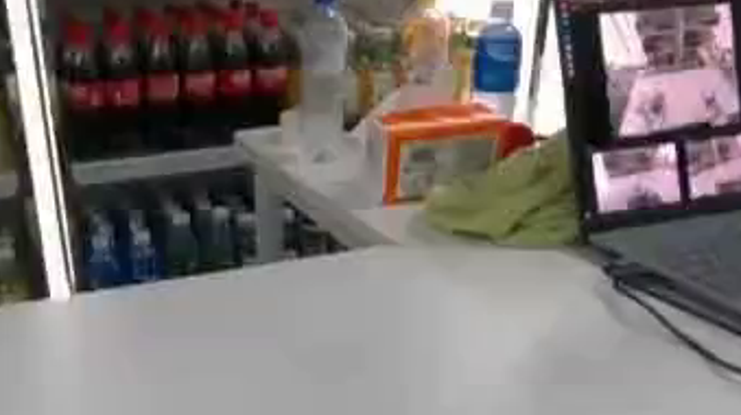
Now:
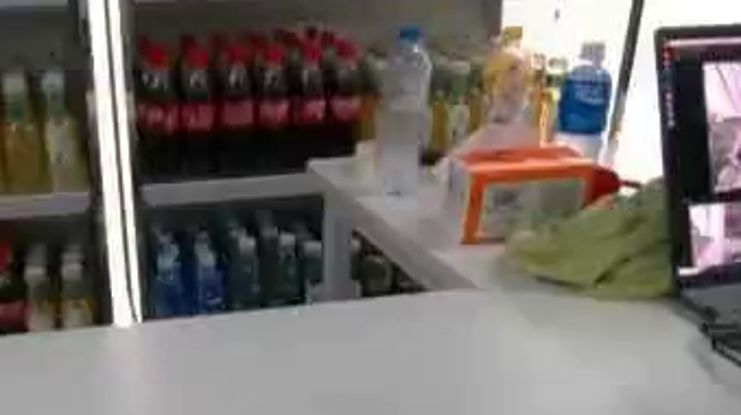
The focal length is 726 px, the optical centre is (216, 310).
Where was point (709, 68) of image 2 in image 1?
[604, 19]
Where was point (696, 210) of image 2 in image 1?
[598, 158]
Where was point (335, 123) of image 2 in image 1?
[261, 93]
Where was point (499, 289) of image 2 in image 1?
[419, 245]
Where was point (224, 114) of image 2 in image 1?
[149, 89]
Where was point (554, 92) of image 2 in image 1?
[470, 53]
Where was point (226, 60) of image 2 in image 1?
[149, 34]
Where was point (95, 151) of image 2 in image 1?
[20, 133]
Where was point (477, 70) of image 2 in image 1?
[398, 35]
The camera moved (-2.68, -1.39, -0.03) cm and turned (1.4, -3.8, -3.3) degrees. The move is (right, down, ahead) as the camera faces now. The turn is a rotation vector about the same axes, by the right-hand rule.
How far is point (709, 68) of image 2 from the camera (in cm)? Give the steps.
In image 1: (604, 19)
Lens distortion: too large to triangulate
Depth by eye: about 65.8 cm
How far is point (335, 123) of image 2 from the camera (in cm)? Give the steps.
In image 1: (261, 93)
Lens distortion: small
Corrected for the turn = (261, 93) rotated by (-1.4, 3.8, 3.3) degrees = (321, 115)
Parallax in x = 321 - 335 = -14 px
Pixels from centre = 321 - 216 = 105 px
Depth = (focal length * move right - pixels from centre * move ahead) / parallax = (726 * (-2.68) - 105 * (-0.03)) / (-14) = (-1945.68 - (-3.15)) / (-14) = -1942.53 / (-14) = 138.8 cm
